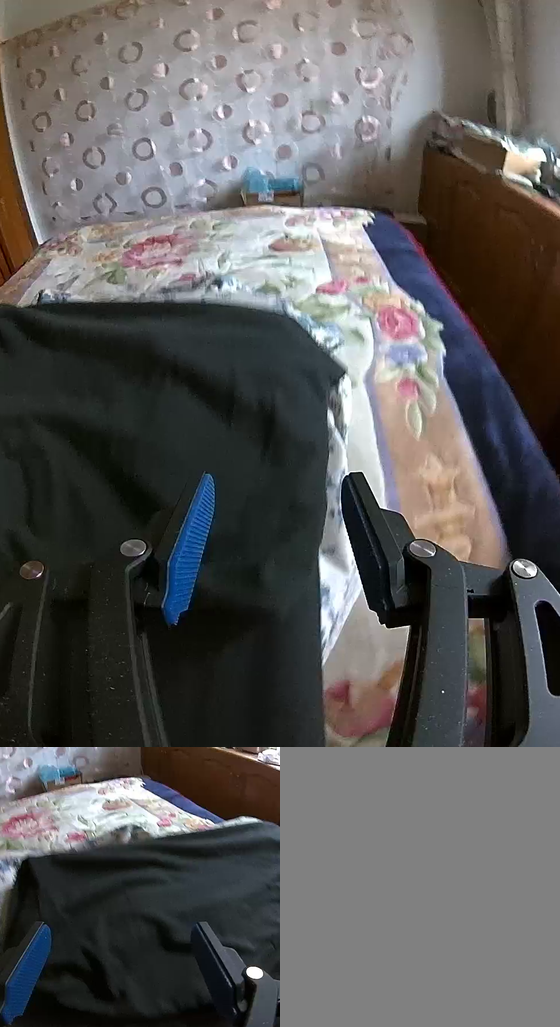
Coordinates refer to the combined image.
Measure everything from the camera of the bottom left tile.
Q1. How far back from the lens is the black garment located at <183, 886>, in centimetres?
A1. 26.6

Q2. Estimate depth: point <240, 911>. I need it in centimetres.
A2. 24.0

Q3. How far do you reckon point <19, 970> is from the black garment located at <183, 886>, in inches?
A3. 8.5

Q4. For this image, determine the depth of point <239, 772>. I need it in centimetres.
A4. 124.1

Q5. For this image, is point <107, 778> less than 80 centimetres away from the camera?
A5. no

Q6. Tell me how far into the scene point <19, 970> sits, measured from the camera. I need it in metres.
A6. 0.075

